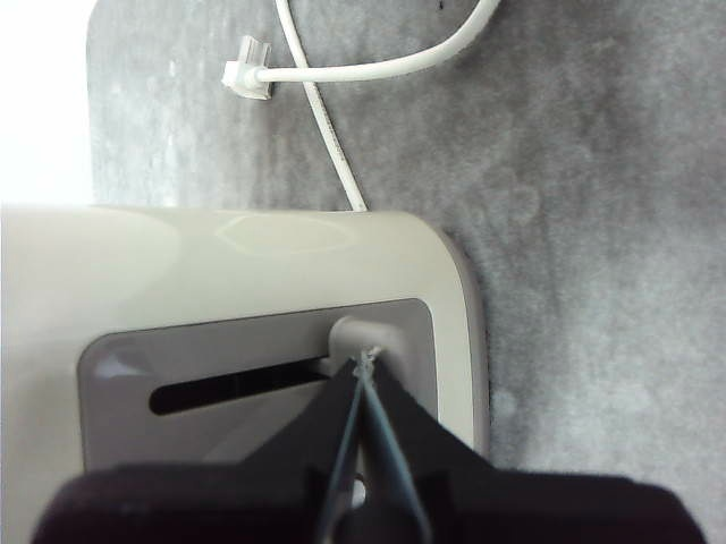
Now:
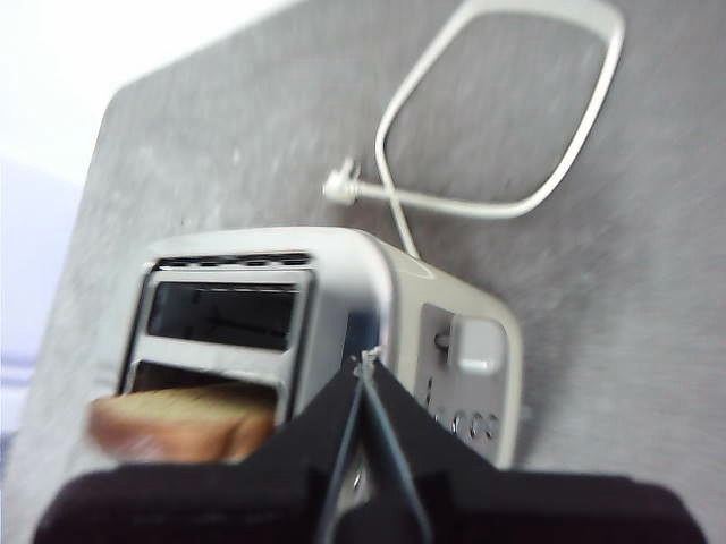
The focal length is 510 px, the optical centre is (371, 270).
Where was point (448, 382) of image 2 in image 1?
hidden
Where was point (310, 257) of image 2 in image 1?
out of view
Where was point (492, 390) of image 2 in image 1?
hidden
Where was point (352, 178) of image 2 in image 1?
[256, 63]
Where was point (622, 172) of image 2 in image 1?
out of view
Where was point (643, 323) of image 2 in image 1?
[691, 234]
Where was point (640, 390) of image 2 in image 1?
[691, 371]
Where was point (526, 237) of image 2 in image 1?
[477, 97]
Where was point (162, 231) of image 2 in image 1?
[142, 177]
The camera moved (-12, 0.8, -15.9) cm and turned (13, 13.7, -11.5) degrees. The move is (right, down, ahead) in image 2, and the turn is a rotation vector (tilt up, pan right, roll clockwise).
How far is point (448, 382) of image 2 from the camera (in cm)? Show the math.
Match in image 1: hidden, so can't triangulate
Estimated depth: about 26.4 cm
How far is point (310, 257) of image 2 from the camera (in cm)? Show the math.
Match in image 1: out of view, so can't triangulate
Estimated depth: about 26.3 cm
